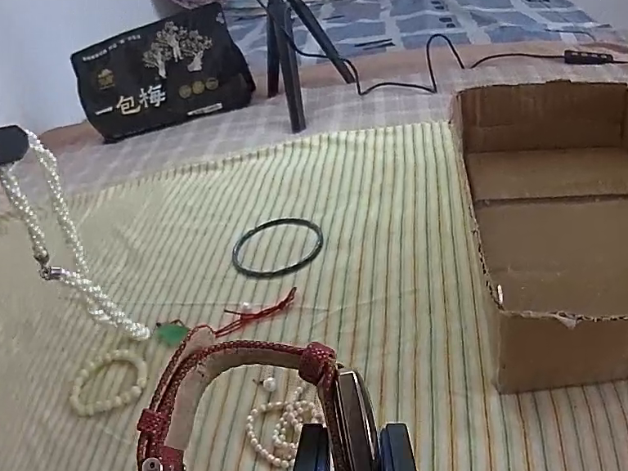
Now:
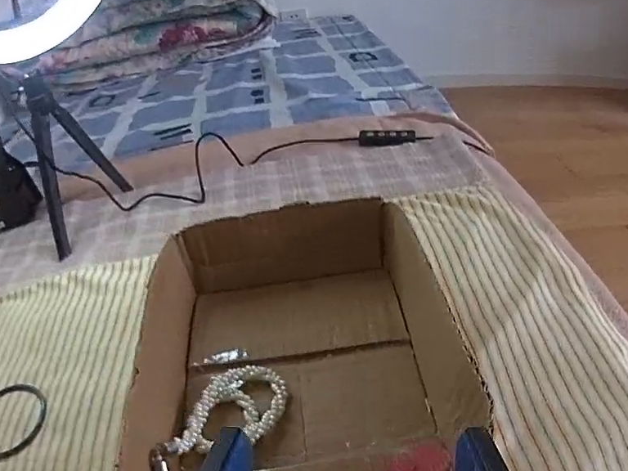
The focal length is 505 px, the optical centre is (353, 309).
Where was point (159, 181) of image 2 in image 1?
[383, 76]
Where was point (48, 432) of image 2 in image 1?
[331, 252]
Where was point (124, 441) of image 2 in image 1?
[473, 220]
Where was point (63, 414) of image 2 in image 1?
[346, 238]
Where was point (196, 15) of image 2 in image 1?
out of view
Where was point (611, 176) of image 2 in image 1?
out of view
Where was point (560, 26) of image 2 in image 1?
out of view
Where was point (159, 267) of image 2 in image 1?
[453, 112]
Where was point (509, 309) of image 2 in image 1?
out of view
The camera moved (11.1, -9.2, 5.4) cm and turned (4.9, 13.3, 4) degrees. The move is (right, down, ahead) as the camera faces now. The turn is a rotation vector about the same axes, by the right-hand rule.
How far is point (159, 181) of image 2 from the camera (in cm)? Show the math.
In image 1: (383, 76)
Lens distortion: too large to triangulate
Depth ~ 55.7 cm
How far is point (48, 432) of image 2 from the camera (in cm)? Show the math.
In image 1: (331, 252)
Lens distortion: too large to triangulate
Depth ~ 29.6 cm
